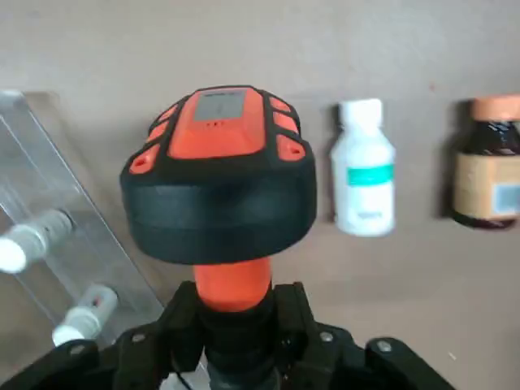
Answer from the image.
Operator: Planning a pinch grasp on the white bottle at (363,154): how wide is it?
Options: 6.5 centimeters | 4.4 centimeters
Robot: 4.4 centimeters
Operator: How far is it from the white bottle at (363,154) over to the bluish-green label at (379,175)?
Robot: 1.8 centimeters.
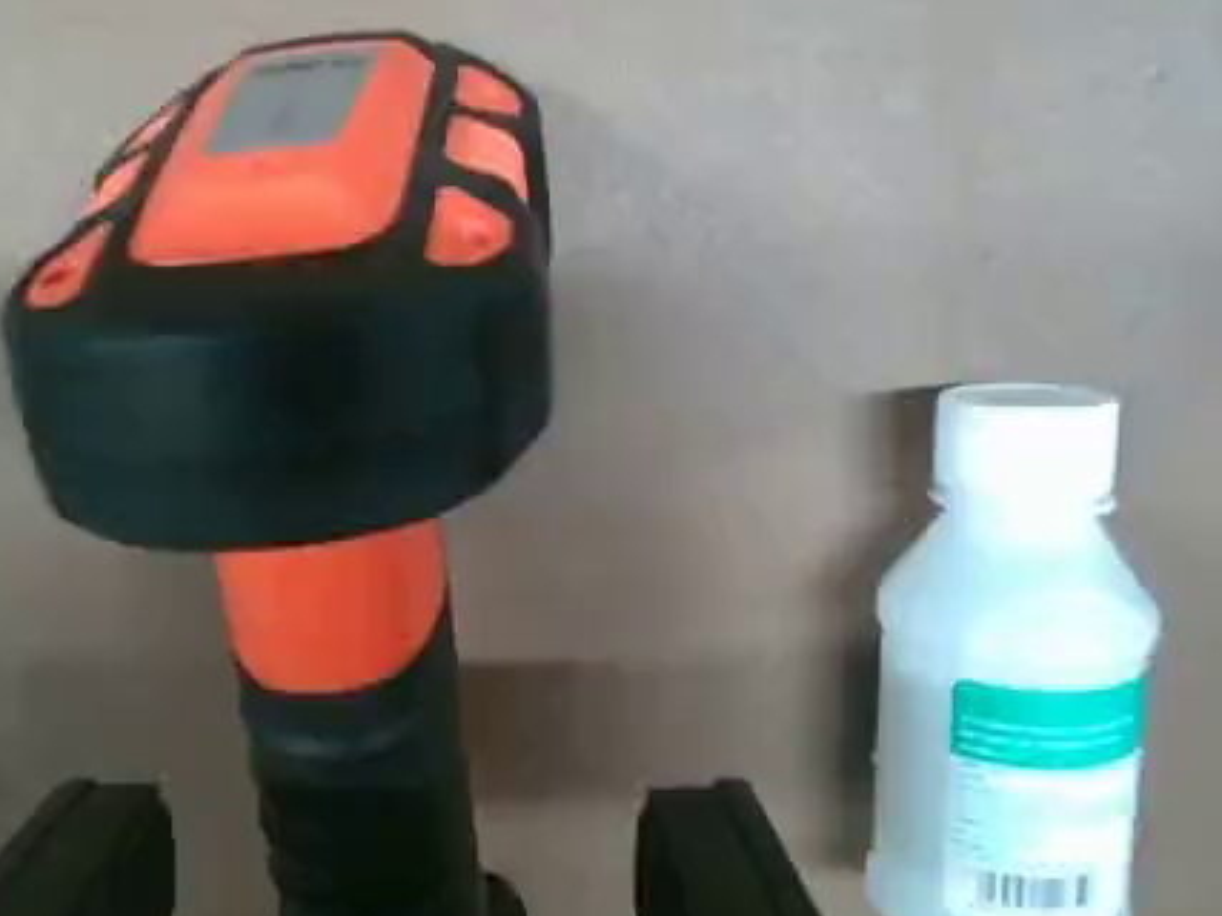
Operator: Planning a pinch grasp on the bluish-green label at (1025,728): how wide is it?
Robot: 1.4 centimeters.
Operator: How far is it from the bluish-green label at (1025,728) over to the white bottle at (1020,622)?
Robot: 1.8 centimeters.
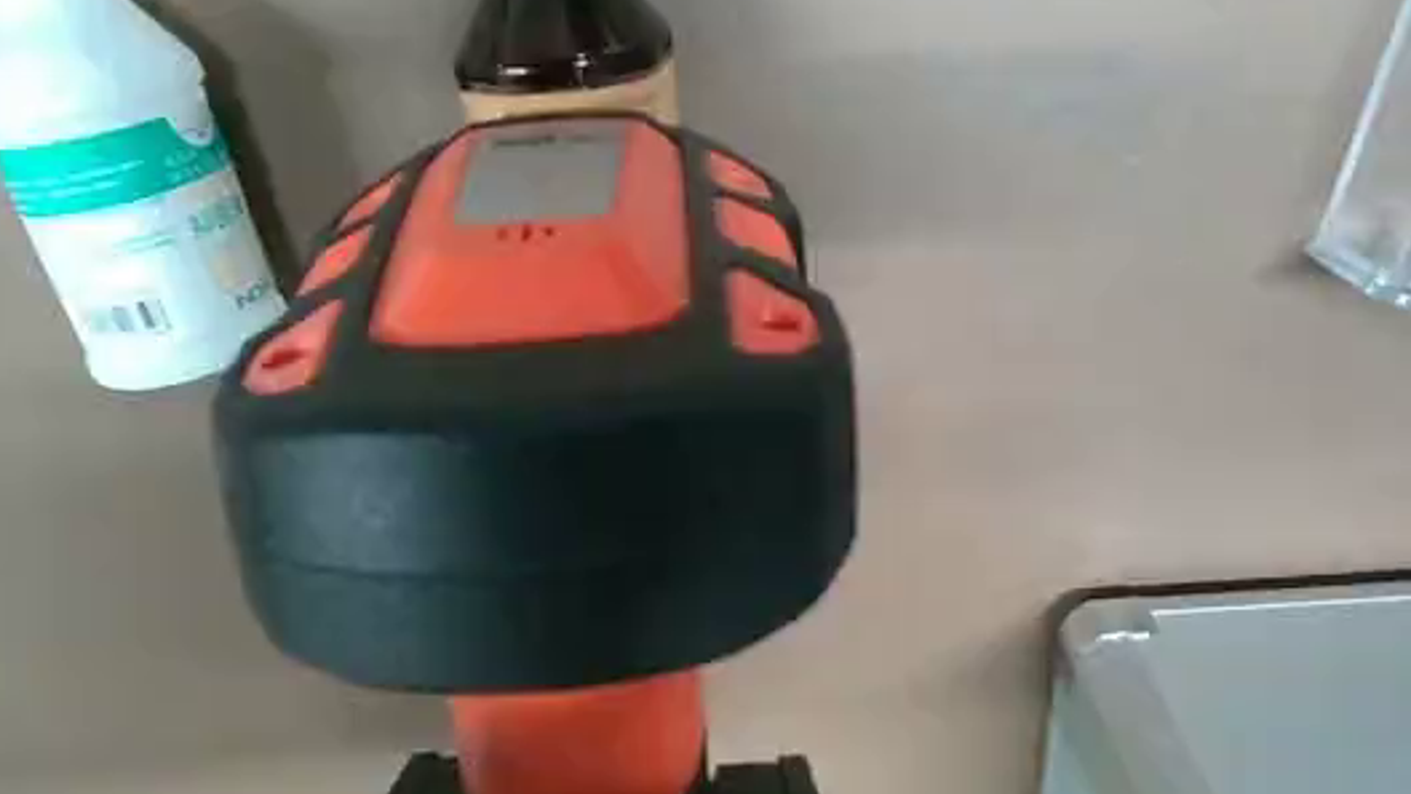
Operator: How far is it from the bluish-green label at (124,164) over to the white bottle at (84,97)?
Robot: 1.3 centimeters.
